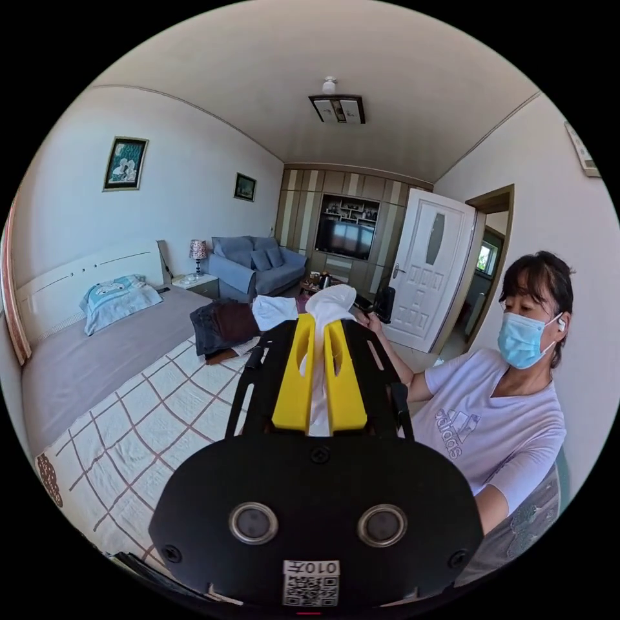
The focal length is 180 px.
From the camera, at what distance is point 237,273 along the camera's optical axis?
2118 mm

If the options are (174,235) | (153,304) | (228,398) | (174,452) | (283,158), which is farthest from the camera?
(283,158)

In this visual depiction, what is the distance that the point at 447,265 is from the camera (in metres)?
1.785

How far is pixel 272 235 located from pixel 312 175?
1.603 metres

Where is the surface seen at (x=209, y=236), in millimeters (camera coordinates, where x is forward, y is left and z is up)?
(2213, 1464, 1150)

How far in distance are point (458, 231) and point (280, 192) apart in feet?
11.597

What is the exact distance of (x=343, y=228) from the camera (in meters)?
3.493

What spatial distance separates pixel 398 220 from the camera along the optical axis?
305.7 cm

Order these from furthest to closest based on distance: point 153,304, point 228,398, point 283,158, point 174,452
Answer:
point 283,158 > point 153,304 > point 228,398 > point 174,452

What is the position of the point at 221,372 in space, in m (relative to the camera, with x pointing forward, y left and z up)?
(0.793, 0.435, -0.272)

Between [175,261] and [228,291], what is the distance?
81.6cm

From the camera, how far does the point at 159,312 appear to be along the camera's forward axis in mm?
1147

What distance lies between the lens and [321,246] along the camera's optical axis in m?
3.765

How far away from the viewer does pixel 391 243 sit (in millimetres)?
3284

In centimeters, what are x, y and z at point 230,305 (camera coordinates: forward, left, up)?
(96.6, 45.6, 5.9)

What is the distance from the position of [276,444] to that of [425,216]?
8.018 feet

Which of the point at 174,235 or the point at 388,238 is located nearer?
the point at 174,235

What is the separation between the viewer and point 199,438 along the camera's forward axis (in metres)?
0.476

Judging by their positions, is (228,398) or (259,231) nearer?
(228,398)

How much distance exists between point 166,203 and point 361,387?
8.256 feet

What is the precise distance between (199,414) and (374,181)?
165.66 inches

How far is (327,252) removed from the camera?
3.785 meters

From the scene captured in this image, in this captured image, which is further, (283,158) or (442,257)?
(283,158)
